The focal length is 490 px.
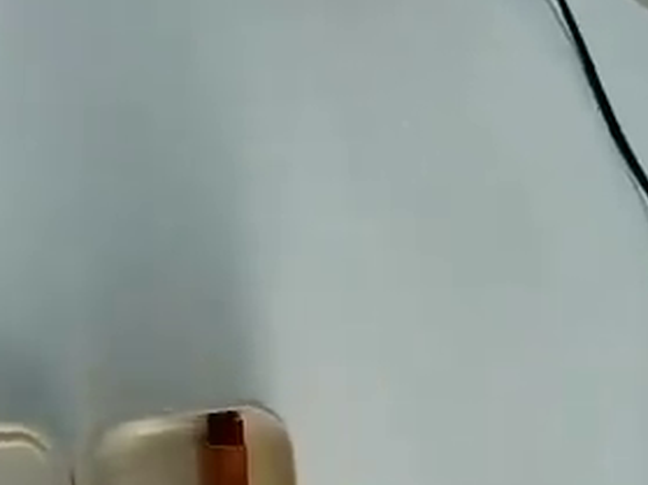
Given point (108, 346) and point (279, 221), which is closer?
point (108, 346)

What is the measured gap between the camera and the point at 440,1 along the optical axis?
253 mm

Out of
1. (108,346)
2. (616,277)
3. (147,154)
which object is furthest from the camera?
(616,277)

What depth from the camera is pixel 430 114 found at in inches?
8.23

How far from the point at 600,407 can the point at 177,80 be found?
21.9cm

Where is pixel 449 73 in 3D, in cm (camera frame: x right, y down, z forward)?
(6.3, -8.4, 22.6)

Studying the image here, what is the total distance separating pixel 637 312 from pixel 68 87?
27.5 cm

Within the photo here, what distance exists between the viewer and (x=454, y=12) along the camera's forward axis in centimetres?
25.2

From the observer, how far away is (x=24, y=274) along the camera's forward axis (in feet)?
0.43

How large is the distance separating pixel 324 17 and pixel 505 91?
0.10m

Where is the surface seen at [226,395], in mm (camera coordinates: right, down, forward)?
(-28, 45, 137)

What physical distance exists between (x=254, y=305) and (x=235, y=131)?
2.55 inches

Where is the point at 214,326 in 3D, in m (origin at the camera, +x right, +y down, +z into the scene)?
(-0.033, 0.025, 0.144)

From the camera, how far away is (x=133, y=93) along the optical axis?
0.17 metres

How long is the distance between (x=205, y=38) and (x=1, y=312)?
13.3 centimetres

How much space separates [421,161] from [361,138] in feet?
0.09

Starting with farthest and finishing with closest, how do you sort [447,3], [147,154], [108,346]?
[447,3], [147,154], [108,346]

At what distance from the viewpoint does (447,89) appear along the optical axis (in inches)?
8.67

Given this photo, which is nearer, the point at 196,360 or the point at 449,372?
the point at 196,360

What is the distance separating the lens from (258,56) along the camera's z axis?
0.19m

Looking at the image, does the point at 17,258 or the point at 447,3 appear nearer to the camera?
the point at 17,258

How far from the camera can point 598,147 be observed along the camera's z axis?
0.831ft

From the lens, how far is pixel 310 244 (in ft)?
0.54
